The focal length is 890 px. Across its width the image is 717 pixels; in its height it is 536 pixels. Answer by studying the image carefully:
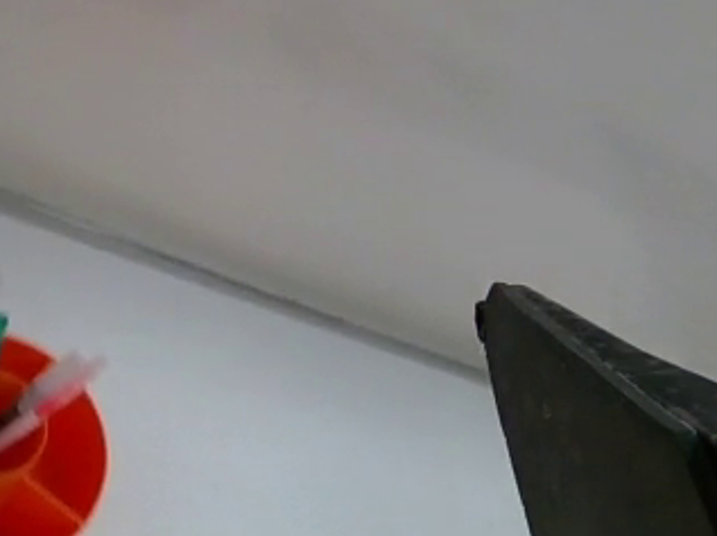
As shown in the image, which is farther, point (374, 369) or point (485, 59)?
point (374, 369)

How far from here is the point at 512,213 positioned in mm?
758

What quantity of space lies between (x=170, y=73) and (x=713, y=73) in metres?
0.392

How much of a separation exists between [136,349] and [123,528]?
0.478ft

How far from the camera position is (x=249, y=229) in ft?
2.498

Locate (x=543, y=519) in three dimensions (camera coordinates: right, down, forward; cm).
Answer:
(2.5, 3.4, 12.8)

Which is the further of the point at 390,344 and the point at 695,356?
the point at 695,356

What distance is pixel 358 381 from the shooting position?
0.801m

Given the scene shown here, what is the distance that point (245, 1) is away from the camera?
0.593 metres

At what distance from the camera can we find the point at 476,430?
2.773ft

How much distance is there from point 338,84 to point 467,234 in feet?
0.640

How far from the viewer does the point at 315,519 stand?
26.99 inches

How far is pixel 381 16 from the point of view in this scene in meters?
0.609

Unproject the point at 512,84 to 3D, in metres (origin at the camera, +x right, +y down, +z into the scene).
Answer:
(0.111, -0.135, 0.658)

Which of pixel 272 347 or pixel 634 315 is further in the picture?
pixel 634 315

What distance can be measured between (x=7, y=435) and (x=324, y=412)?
32.6 cm

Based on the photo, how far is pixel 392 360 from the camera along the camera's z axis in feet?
2.752

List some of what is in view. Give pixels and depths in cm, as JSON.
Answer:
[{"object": "organiser", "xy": [3, 505], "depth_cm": 47.7}]
